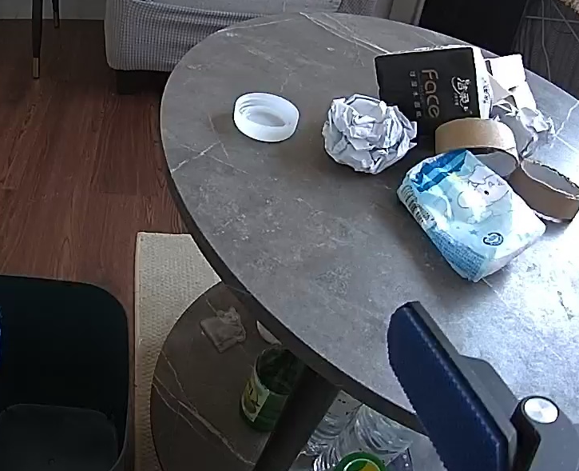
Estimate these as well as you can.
Between the surface at (325, 393) and the surface at (23, 109), the object deeper in the scene is the surface at (23, 109).
Ranking the surface at (44, 75) and the surface at (326, 337) by depth, the farther comes out as the surface at (44, 75).
Measured from the camera, the surface at (198, 7) is 1.044 meters away.
The range from the camera to the surface at (187, 377) is 0.585 meters.
The surface at (137, 144) has a depth from the camera of 1.100 meters.
The Euclidean distance from the surface at (23, 109) to the surface at (325, 393) measures 1.157 meters.
